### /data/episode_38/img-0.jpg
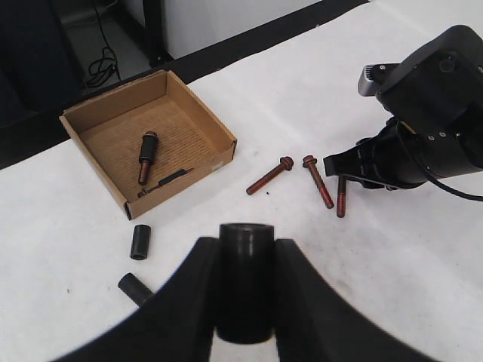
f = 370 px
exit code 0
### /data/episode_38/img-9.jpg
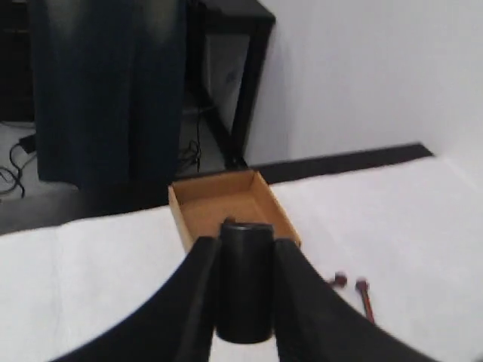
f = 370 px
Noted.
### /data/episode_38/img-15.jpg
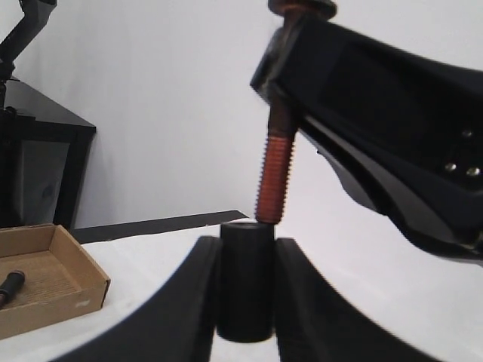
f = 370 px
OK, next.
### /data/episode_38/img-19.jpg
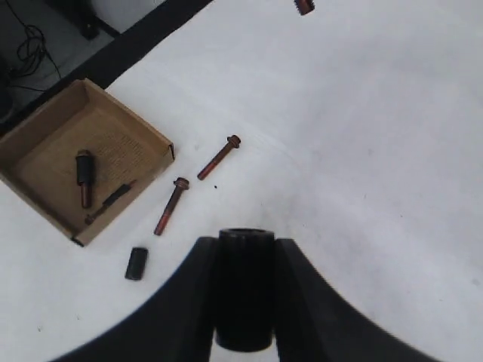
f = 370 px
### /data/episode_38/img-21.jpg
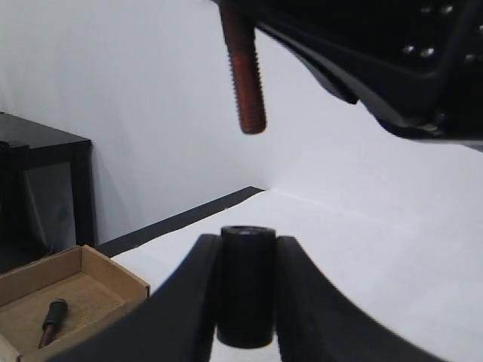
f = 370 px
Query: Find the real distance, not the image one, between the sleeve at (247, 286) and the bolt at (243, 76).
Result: ~66 millimeters
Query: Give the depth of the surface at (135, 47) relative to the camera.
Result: ~1113 millimeters
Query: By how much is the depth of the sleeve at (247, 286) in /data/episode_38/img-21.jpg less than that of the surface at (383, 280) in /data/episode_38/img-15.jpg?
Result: 614 millimeters
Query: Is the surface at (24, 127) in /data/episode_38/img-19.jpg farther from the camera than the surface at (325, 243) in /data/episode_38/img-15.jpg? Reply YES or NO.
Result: NO
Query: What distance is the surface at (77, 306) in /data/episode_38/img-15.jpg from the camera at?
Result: ~431 millimeters
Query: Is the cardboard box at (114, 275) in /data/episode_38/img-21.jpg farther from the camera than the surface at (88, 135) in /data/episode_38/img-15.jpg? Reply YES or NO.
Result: NO
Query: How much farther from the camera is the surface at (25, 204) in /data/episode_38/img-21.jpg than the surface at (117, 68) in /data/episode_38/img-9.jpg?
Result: 926 millimeters
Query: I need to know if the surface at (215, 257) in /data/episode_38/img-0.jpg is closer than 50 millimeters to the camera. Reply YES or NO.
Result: NO
